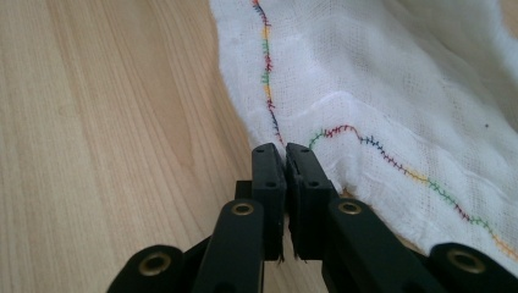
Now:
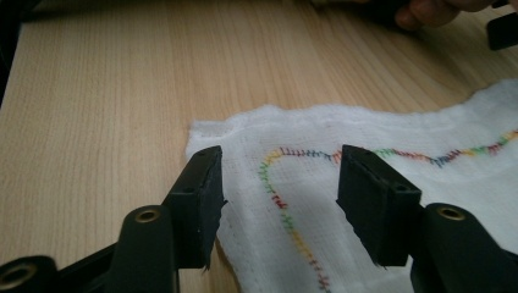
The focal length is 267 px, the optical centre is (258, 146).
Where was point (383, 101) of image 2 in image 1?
out of view
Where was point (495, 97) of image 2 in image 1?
out of view
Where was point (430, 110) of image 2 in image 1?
out of view
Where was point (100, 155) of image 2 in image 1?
out of view
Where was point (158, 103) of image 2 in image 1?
out of view
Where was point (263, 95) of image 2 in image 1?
out of view
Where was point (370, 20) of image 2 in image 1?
out of view
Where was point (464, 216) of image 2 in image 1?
on the gripper
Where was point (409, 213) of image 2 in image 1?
on the gripper
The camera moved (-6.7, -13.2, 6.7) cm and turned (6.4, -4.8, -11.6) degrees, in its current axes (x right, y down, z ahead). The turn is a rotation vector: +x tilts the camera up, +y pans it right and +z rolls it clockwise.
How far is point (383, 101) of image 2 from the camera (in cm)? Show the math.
Same point in image 1: out of view, so can't triangulate
Estimated depth ≈ 15.7 cm
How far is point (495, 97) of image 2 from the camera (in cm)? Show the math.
Same point in image 1: out of view, so can't triangulate
Estimated depth ≈ 17.0 cm
